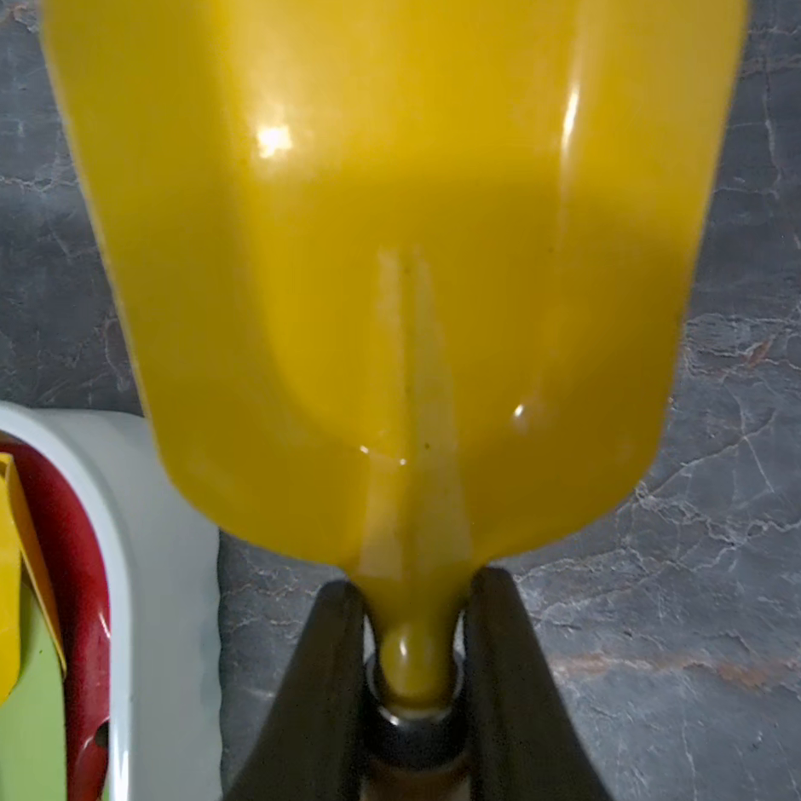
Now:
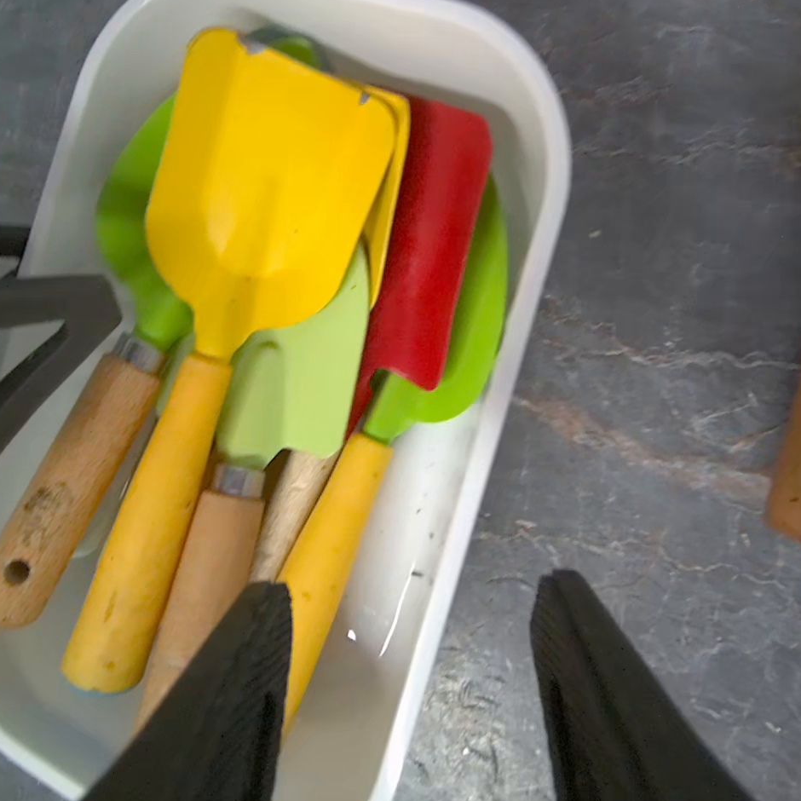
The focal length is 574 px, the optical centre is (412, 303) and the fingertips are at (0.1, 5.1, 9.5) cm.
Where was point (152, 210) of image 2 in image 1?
out of view
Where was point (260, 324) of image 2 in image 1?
out of view
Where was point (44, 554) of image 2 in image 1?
out of view
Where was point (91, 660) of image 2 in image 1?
out of view
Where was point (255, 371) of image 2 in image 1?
out of view
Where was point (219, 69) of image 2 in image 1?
out of view
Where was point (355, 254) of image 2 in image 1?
[28, 618]
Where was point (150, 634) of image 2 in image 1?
out of view
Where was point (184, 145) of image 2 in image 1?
out of view
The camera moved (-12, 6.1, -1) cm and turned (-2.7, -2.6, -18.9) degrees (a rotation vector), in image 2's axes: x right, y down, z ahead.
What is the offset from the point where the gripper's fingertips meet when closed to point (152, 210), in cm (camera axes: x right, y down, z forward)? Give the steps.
Same point in image 1: out of view, so can't triangulate
Depth ≈ 19.3 cm
Right of the camera ≈ -8.7 cm
Down from the camera ≈ -2.9 cm
From the fingertips = (right, down, depth) − fingertips = (-8.7, -2.9, 19.3) − (0.1, 5.1, 9.5) = (-8.8, -8.0, 9.8) cm
Between the fingers? no
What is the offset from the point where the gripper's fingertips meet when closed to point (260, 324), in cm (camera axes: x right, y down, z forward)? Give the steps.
Same point in image 1: out of view, so can't triangulate
Depth ≈ 21.2 cm
Right of the camera = (x − centre x) × depth ÷ focal length = (260 − 412) × 21.2 ÷ 574 = -5.6 cm
Down from the camera = (y − centre y) × depth ÷ focal length = (324 − 303) × 21.2 ÷ 574 = 0.8 cm
From the fingertips = (right, down, depth) − fingertips = (-5.6, 0.8, 21.2) − (0.1, 5.1, 9.5) = (-5.7, -4.3, 11.7) cm
Between the fingers? no
